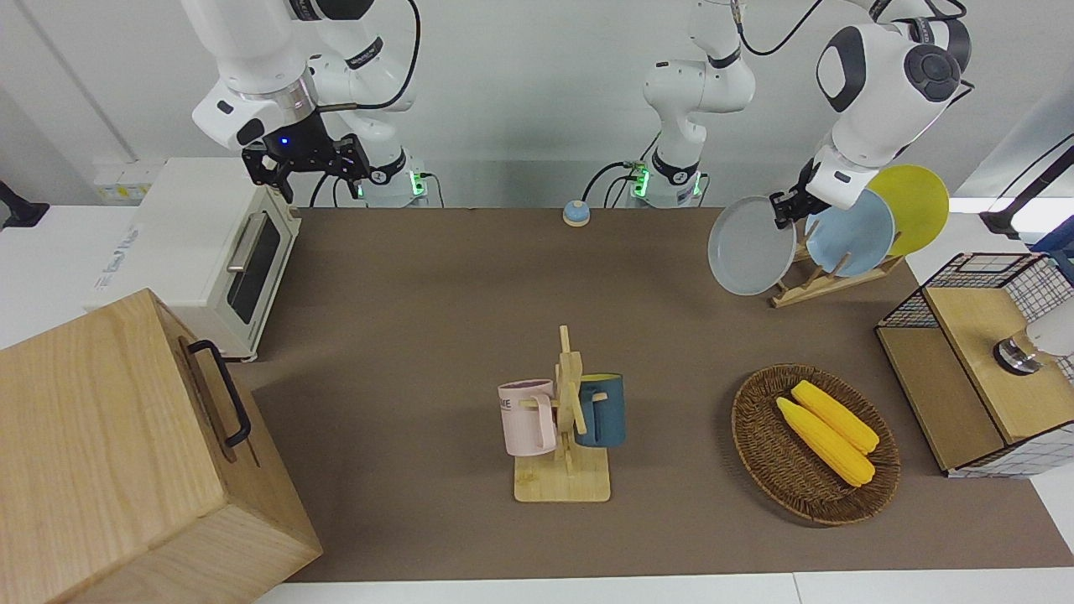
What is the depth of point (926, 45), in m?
0.599
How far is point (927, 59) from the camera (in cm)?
59.4
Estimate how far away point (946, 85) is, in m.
0.590
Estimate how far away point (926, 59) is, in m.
0.594
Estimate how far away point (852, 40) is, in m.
0.656
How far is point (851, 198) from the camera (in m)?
0.707
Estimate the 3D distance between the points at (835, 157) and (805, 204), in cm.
12.2
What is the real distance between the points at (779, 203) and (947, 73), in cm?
27.3
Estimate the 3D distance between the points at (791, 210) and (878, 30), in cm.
28.5
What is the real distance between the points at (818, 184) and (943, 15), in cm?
26.5
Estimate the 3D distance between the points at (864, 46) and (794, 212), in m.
0.273
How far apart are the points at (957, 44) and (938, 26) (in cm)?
3.3
